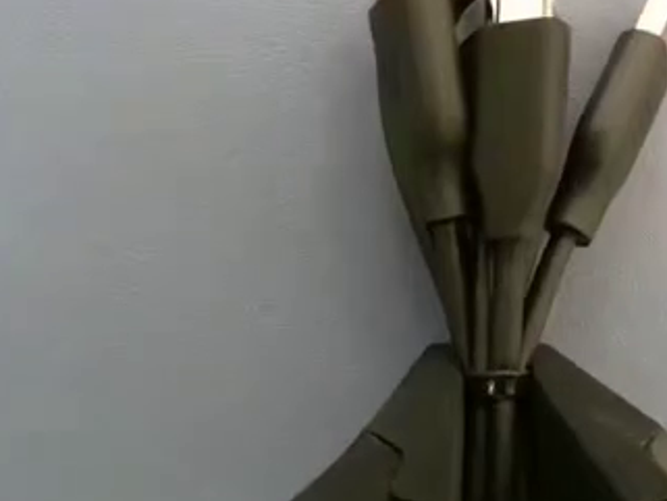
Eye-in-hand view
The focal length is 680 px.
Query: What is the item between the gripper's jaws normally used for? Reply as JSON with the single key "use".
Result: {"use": "connecting electronic devices for power or data"}
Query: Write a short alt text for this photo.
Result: Bundled black cables between dark gripper jaws
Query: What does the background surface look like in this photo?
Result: Plain, smooth bluish-grey
Query: How far back from the lens is the spot at <466, 221>? No need to be exact. Don't use digits.
Result: ninety-three millimetres
Query: Tell me how far it is between the spot at <643, 134> and the point at <25, 211>. No need to be exact. Don't use digits.
Result: one hundred two millimetres
